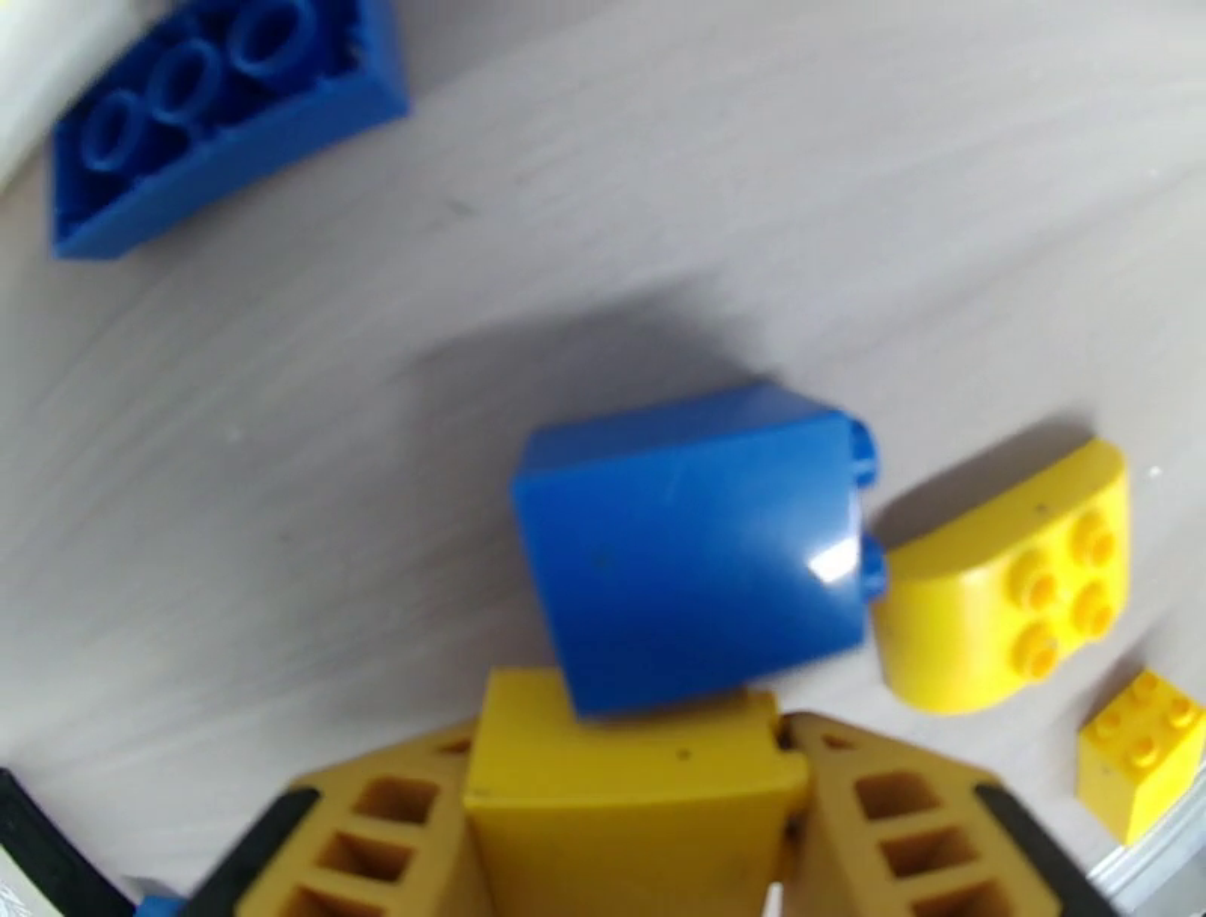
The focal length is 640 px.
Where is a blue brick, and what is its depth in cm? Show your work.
Pixel: (701, 555)
Opposite edges: (537, 583), (857, 505)
Size in the image = sqrt((857 - 537)**2 + (583 - 505)**2) = 329 px
Real size ~ 3.7 cm
Distance from the camera = focal length * real size / size in the image = 640 * 3.7 / 329 = 7.2 cm
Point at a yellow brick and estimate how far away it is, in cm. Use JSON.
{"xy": [650, 816], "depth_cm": 6.1}
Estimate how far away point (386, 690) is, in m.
0.10
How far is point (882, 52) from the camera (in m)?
0.09
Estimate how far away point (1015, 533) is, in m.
0.09
